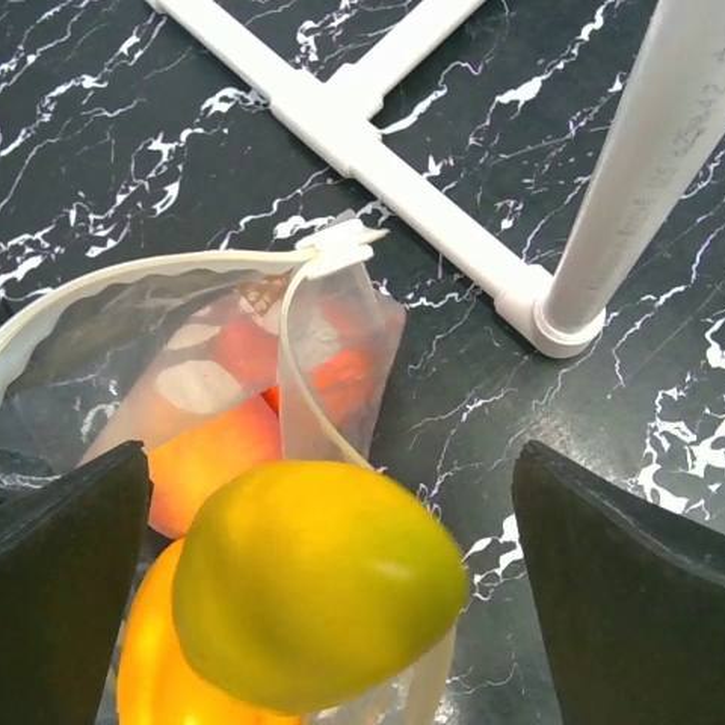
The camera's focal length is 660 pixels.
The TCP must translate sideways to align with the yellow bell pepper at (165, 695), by 5.6 centimeters to the left.
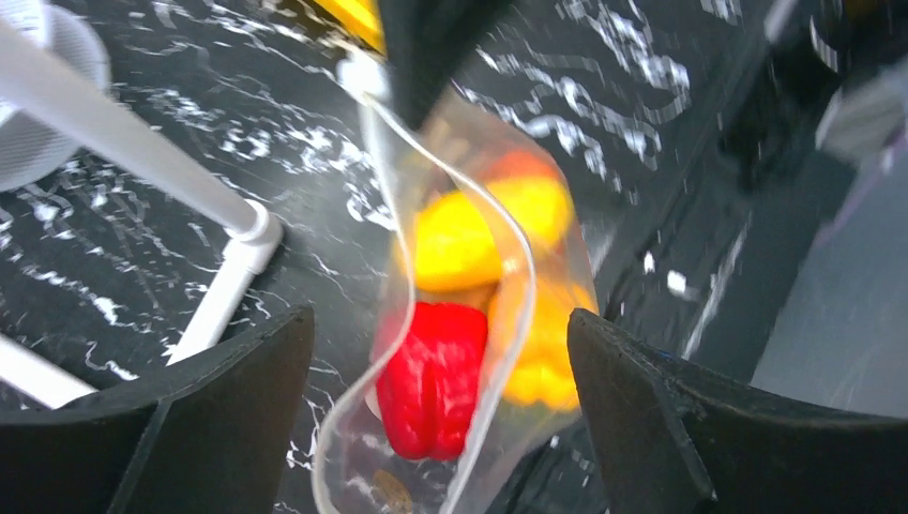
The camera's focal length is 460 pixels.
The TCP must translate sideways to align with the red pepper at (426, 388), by 0.8 centimeters to the left.
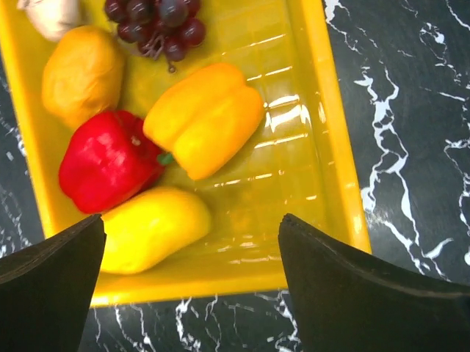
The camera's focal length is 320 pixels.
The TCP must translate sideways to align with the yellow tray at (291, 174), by 8.4 centimeters to the right.
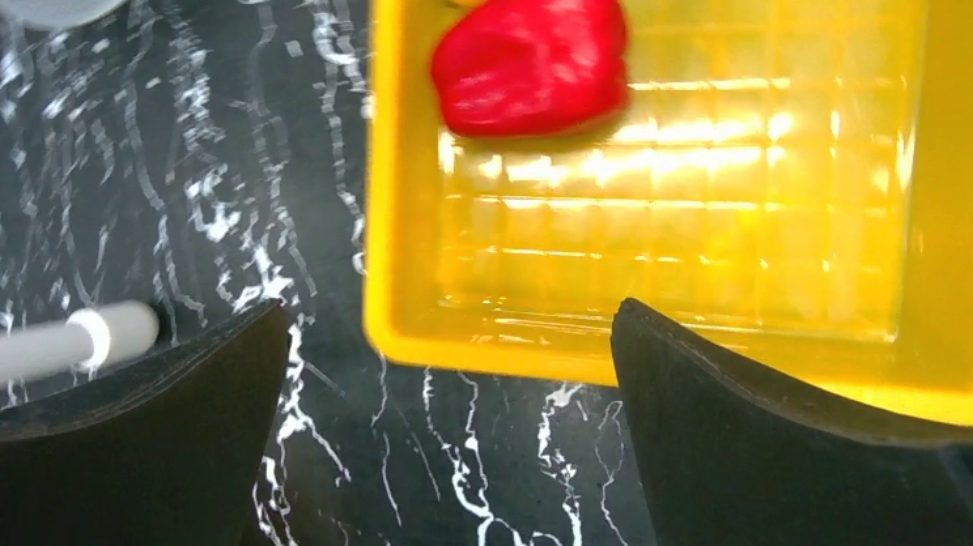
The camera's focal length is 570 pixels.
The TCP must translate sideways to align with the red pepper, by 3.3 centimeters to the right.
